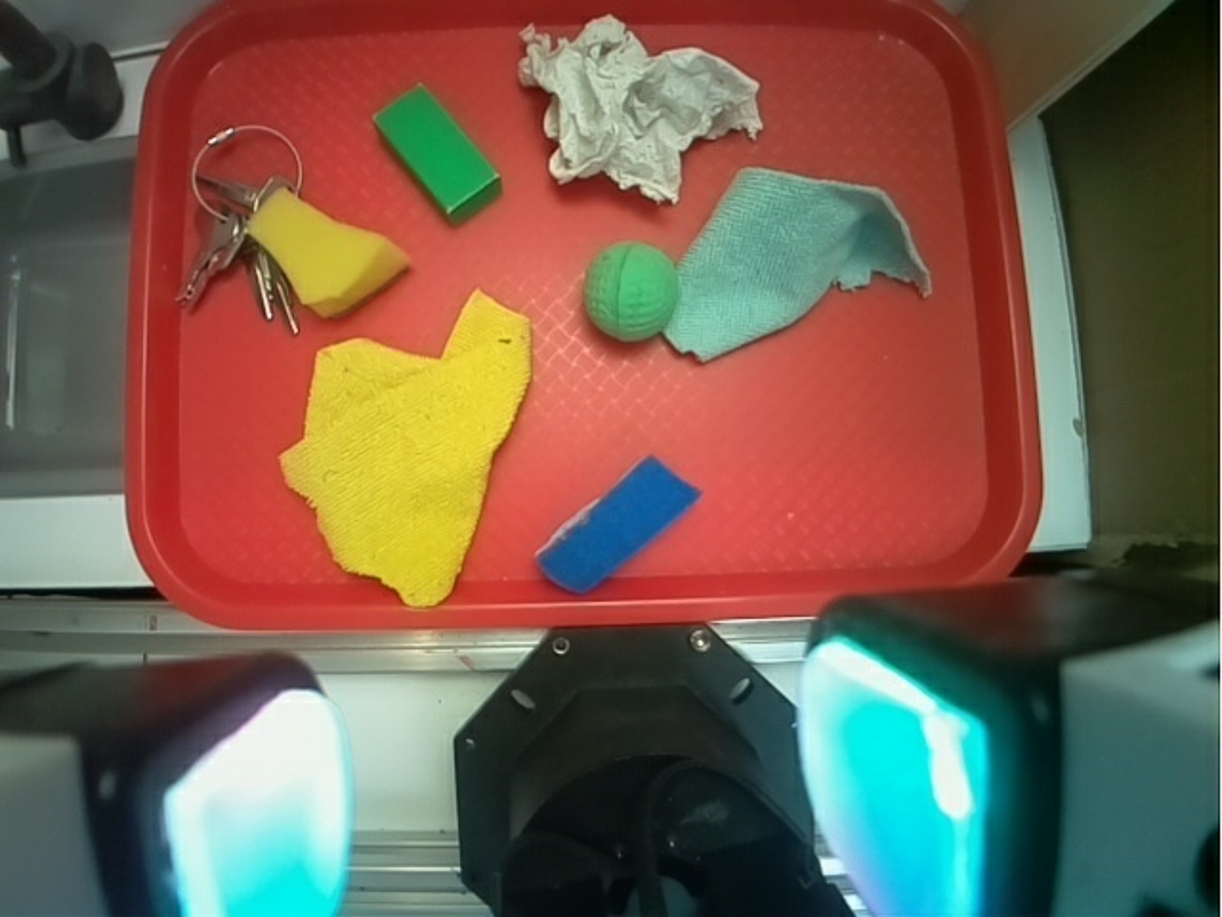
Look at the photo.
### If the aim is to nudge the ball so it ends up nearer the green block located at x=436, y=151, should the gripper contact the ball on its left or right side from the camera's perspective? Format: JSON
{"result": "right"}

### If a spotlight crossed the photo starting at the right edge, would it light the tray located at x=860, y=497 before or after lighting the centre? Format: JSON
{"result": "before"}

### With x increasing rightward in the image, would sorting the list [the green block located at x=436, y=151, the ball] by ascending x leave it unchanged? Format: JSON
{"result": "yes"}

